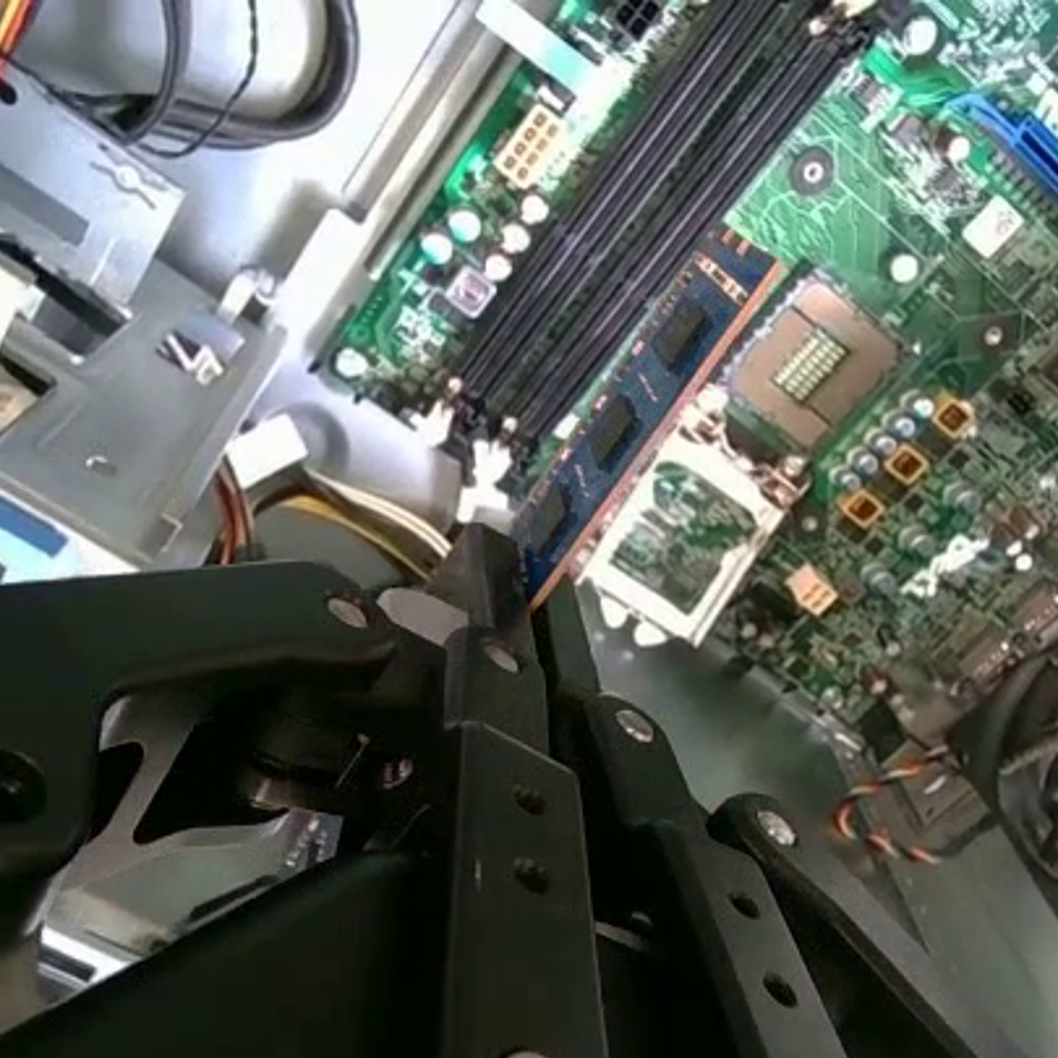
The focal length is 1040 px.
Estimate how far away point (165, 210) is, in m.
0.246
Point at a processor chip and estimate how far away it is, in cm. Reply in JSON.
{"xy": [816, 364], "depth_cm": 30.8}
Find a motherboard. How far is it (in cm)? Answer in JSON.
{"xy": [863, 325], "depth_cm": 30.0}
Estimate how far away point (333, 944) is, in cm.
7.5
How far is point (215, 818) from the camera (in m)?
0.105
